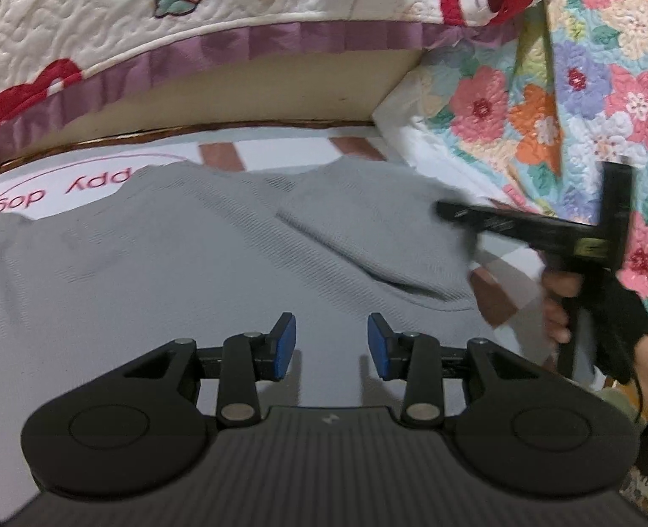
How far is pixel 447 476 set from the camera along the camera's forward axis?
0.141 ft

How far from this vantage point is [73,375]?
0.14m

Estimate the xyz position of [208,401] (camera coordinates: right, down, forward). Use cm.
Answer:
(-6.8, 8.2, 16.5)

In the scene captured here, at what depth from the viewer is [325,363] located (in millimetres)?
209

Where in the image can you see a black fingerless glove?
[600,307]

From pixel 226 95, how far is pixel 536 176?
1.776ft

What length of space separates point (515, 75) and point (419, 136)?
0.861ft

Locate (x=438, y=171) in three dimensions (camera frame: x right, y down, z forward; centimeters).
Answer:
(17.1, -13.6, 43.9)

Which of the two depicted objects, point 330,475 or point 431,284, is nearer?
point 330,475

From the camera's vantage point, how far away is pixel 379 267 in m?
0.25

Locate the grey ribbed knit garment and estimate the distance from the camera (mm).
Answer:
[177,260], 226 mm

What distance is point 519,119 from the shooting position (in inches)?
19.53

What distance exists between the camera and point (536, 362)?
0.25 m

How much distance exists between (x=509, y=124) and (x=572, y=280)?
481 millimetres

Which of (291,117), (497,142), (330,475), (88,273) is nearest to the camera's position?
(330,475)

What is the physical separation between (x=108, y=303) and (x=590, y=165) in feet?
2.29

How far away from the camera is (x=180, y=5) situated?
22.6 cm

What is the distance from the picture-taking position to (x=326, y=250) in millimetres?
259

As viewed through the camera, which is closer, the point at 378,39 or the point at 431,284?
the point at 431,284
